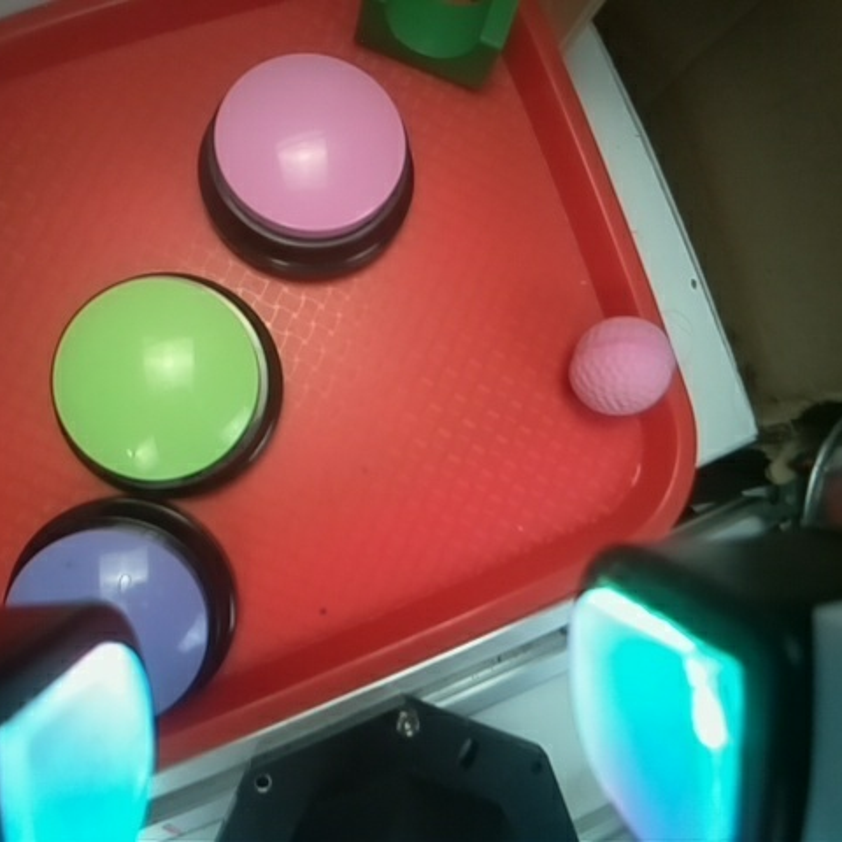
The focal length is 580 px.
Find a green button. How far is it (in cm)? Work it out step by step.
Position in the image: (162, 367)
Edge pixels: (53, 381), (269, 381)
Size in the image = 269 − 53 = 216 px
True size ≈ 7.4 cm
Depth = focal length × true size ÷ size in the image = 580 × 7.4 ÷ 216 = 19.9 cm
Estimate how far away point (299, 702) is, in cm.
22.4
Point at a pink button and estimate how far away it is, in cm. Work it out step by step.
Position in the image: (311, 135)
Edge pixels: (242, 77), (378, 213)
Size in the image = √((378 − 242)² + (213 − 77)²) = 192 px
True size ≈ 7.2 cm
Depth = focal length × true size ÷ size in the image = 580 × 7.2 ÷ 192 = 21.8 cm
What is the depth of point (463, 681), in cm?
23.4
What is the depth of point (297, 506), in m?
0.24
